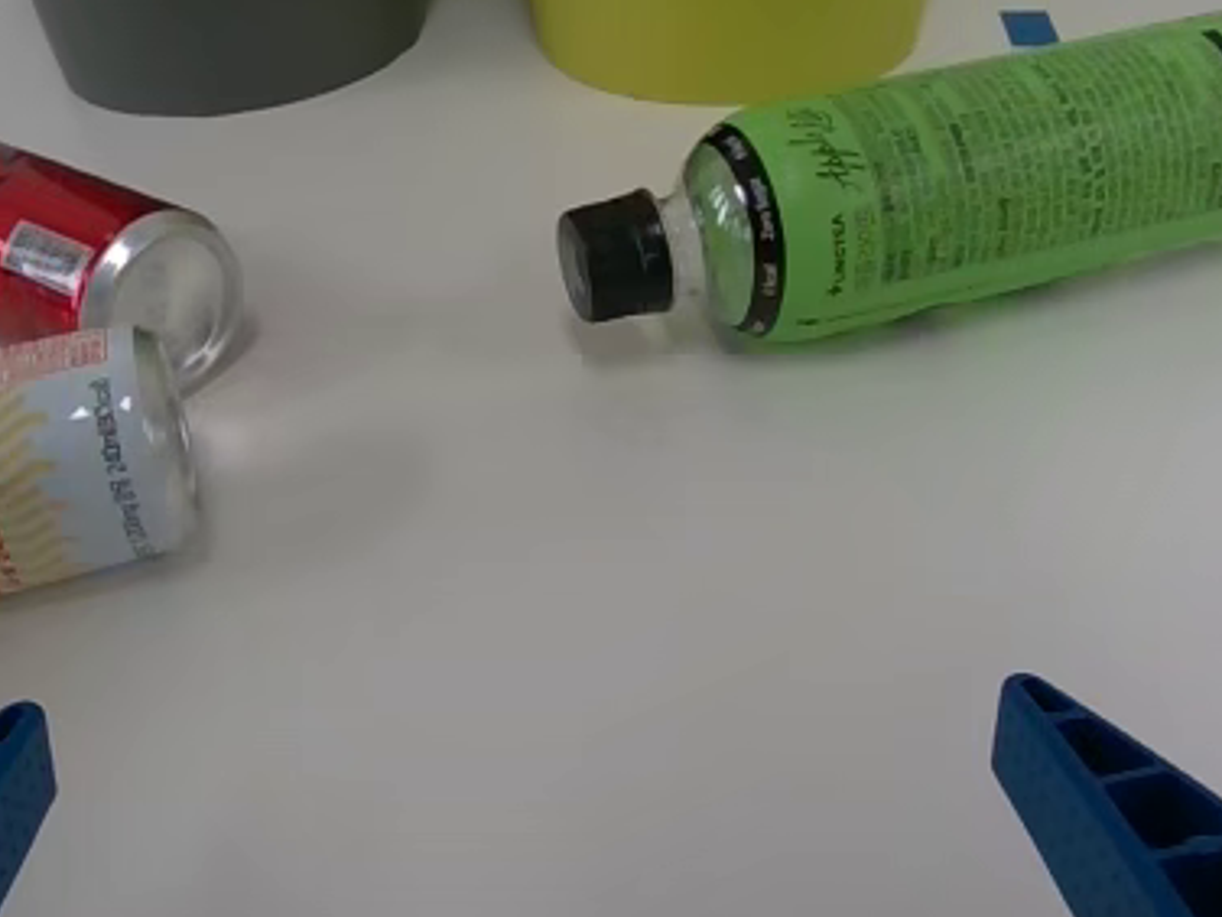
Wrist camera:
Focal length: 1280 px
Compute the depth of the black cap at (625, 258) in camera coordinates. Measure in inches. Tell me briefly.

The depth of the black cap at (625, 258) is 12.5 inches.

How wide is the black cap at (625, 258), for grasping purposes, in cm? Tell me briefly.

The black cap at (625, 258) measures 2.8 centimetres across.

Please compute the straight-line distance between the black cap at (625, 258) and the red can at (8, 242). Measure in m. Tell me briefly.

From the black cap at (625, 258) to the red can at (8, 242) it is 0.164 metres.

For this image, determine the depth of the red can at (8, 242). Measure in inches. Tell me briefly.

Relative to the camera, the red can at (8, 242) sits at a depth of 13.3 inches.

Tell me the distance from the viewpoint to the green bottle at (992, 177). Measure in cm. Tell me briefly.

The green bottle at (992, 177) lies at roughly 31.5 centimetres from the camera.

